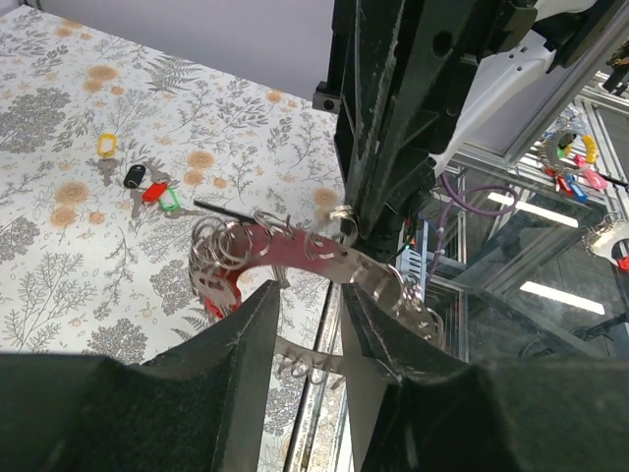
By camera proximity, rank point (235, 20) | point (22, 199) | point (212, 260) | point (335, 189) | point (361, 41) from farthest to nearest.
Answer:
1. point (235, 20)
2. point (335, 189)
3. point (22, 199)
4. point (212, 260)
5. point (361, 41)

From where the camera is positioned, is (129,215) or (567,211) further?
(567,211)

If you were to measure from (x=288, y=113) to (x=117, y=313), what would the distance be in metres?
0.458

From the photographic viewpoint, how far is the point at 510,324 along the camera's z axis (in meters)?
0.552

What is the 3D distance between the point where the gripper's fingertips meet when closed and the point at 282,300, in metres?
0.345

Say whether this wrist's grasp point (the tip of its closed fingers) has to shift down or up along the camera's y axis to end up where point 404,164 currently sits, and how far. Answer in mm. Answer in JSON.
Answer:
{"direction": "up", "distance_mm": 57}

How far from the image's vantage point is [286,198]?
589mm

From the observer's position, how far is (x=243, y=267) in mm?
175

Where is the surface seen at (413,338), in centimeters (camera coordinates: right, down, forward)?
(2.2, 2.2, 8.8)

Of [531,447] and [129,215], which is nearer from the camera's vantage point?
[531,447]

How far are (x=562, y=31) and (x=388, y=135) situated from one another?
42.3cm

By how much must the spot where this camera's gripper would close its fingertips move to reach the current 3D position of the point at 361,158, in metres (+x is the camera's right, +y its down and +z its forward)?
(0.021, -0.051, 0.003)

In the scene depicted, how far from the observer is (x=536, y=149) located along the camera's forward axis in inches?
32.65

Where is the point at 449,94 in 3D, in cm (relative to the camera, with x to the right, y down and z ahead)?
(6.4, -7.1, 18.4)

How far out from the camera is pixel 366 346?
0.275ft

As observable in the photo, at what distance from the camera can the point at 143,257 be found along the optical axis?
1.568 feet

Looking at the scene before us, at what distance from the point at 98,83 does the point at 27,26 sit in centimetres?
20.4

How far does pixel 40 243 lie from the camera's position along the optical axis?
45.7 centimetres

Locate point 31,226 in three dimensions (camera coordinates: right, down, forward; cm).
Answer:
(-35.3, -1.8, 46.7)

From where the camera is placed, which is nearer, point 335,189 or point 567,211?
point 335,189

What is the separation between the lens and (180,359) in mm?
72

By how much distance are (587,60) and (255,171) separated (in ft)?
1.873

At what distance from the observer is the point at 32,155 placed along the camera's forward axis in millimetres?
528

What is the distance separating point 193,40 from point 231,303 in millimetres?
731

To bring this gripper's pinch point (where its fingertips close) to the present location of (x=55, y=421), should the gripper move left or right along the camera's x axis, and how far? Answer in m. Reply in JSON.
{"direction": "left", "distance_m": 0.017}

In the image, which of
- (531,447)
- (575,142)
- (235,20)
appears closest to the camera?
(531,447)

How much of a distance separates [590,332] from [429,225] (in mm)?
290
